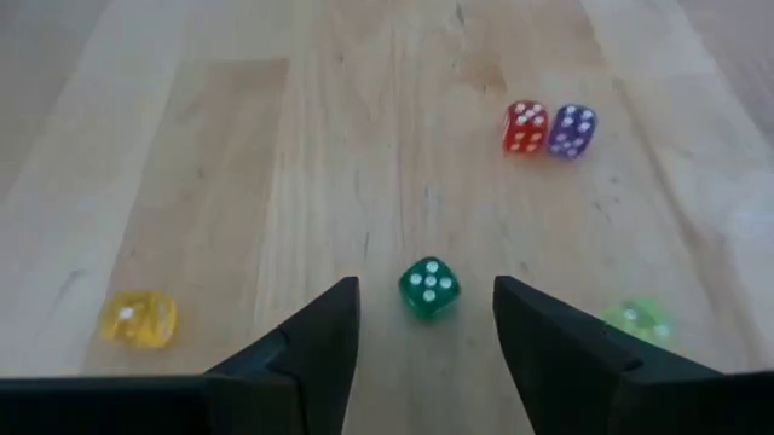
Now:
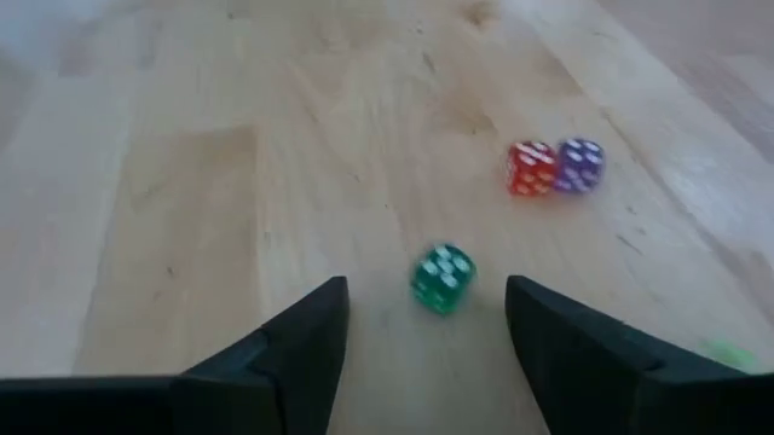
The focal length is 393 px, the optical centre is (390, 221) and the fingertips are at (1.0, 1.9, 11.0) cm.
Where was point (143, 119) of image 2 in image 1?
[192, 42]
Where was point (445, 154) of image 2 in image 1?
[453, 106]
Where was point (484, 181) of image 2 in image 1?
[482, 137]
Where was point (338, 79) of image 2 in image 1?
[370, 22]
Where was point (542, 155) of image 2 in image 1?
[534, 116]
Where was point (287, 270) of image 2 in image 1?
[295, 190]
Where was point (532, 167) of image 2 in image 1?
[522, 127]
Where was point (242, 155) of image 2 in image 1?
[271, 86]
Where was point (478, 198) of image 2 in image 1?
[473, 153]
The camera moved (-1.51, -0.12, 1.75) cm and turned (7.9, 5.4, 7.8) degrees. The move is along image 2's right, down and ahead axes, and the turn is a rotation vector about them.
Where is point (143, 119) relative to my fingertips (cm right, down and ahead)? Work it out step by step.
Same point in image 1: (192, 42)
Lens distortion: small
With the camera's turn undone = (192, 42) rotated by (-7.9, -5.4, -7.8) degrees = (135, 126)
Parallax in x = 135 - 143 = -8 px, too small to triangulate
Depth ≈ 15.6 cm
Right of the camera = (x - centre x) * depth / focal length = (143 - 390) * 15.6 / 393 = -9.8 cm
Down from the camera = (y - centre y) * depth / focal length = (119 - 221) * 15.6 / 393 = -4.0 cm
Offset = (right, down, depth) - fingertips = (-9.8, -4.0, 15.6) - (1.0, 1.9, 11.0) = (-10.8, -5.9, 4.6) cm
Would closing now pinch that exact spot? no
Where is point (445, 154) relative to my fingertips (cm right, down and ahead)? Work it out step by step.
Same point in image 1: (453, 106)
Lens distortion: small
With the camera's turn undone = (453, 106) rotated by (-7.9, -5.4, -7.8) degrees = (402, 159)
Parallax in x = 402 - 445 = -43 px
Pixels from centre = 402 - 390 = 12 px
Depth = (focal length * move right - pixels from centre * move ahead) / parallax = (393 * (-1.51) - 12 * 1.75) / (-43) = (-593.43 - 21) / (-43) = -614.43 / (-43) = 14.3 cm
Right of the camera = (x - centre x) * depth / focal length = (445 - 390) * 14.3 / 393 = 2.0 cm
Down from the camera = (y - centre y) * depth / focal length = (154 - 221) * 14.3 / 393 = -2.4 cm
Offset = (right, down, depth) - fingertips = (2.0, -2.4, 14.3) - (1.0, 1.9, 11.0) = (1.0, -4.3, 3.3) cm
Would closing now pinch that exact spot? no
